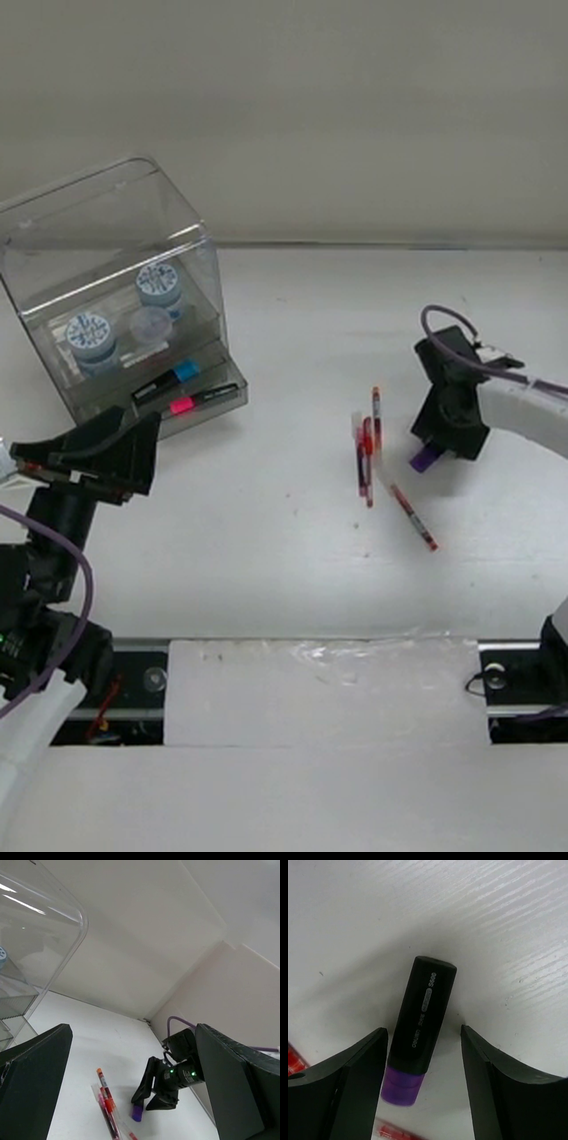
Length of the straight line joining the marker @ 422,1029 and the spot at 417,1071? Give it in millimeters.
29 mm.
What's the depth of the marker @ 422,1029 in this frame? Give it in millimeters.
135 mm.
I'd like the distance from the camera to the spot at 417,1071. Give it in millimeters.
145 mm.
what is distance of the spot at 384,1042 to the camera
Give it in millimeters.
140 mm.
